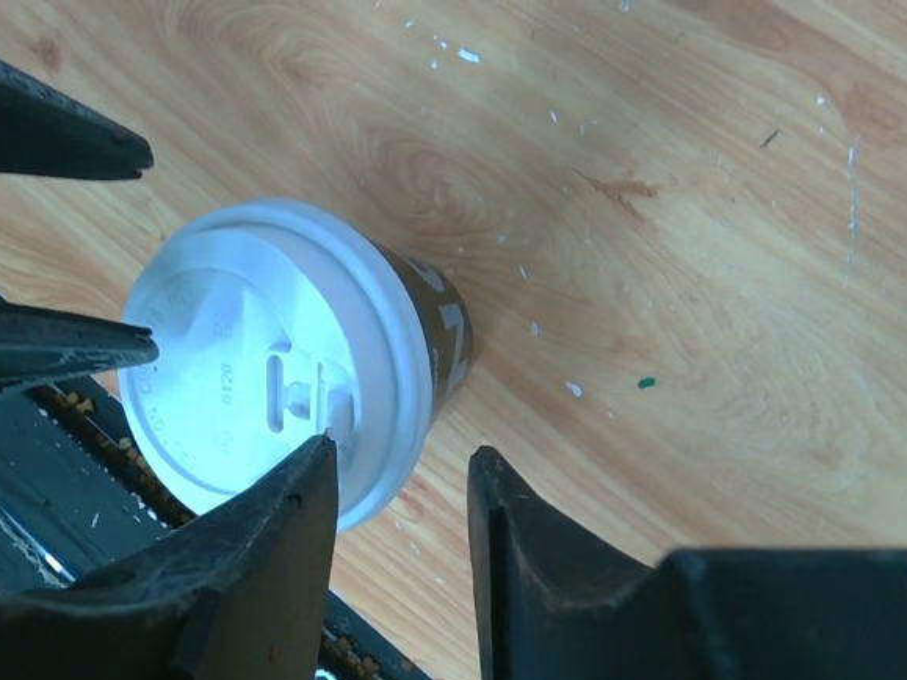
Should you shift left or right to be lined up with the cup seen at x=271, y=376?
left
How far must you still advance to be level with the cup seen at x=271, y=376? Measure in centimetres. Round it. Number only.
2
